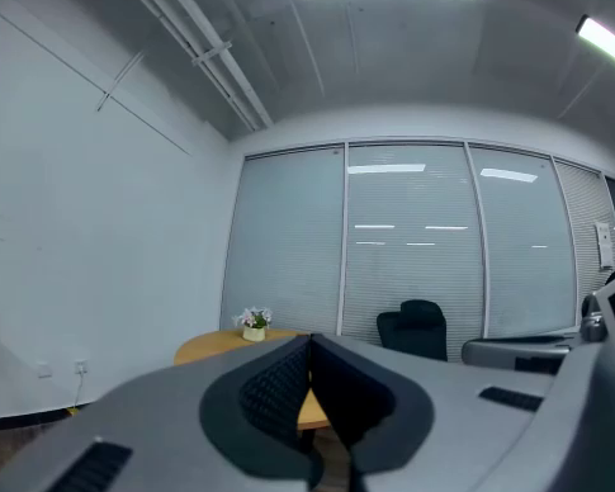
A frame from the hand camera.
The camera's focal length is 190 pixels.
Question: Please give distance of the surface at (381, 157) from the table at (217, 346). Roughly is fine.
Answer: 1.8 metres

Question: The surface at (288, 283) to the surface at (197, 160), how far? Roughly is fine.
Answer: 1.4 metres

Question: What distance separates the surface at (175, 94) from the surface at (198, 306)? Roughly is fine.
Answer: 1.9 metres

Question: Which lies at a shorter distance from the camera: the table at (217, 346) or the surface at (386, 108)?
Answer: the table at (217, 346)

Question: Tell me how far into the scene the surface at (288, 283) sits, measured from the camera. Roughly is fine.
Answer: 1.5 metres

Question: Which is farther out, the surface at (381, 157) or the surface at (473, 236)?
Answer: the surface at (381, 157)

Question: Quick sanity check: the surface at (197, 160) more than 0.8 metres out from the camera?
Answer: yes

